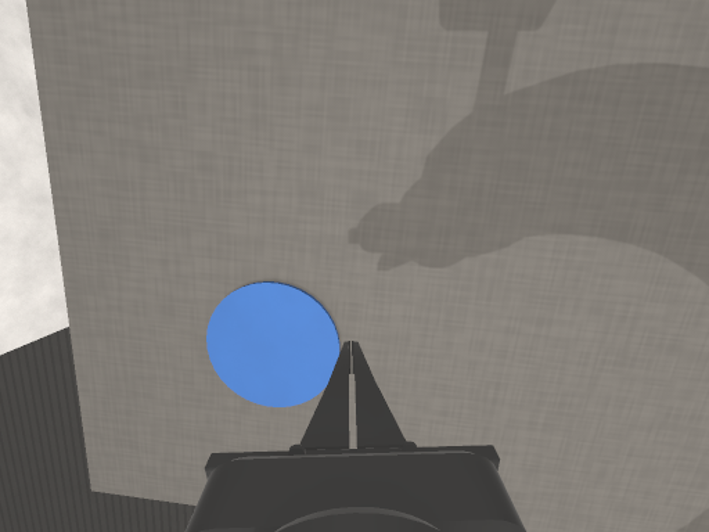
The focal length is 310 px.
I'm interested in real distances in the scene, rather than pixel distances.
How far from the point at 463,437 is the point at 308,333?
14.9 cm

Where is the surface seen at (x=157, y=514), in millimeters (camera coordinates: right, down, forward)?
(-758, 955, 1174)

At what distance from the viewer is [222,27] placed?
0.627ft

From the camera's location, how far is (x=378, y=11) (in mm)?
183

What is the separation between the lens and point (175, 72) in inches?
7.83

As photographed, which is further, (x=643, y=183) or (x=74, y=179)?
(x=74, y=179)

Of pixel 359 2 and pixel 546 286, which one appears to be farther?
pixel 546 286

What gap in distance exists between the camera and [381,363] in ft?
0.77

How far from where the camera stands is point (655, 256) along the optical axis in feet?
0.67

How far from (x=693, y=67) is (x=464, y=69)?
13.1cm

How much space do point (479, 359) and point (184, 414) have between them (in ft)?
0.80

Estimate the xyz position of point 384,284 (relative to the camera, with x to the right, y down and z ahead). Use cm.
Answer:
(2.1, 1.3, 22.0)

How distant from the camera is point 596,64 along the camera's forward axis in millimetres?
182

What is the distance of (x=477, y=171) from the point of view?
19.9 cm

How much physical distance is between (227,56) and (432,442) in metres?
0.32

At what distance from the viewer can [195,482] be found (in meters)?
0.27

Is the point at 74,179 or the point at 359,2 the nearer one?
the point at 359,2
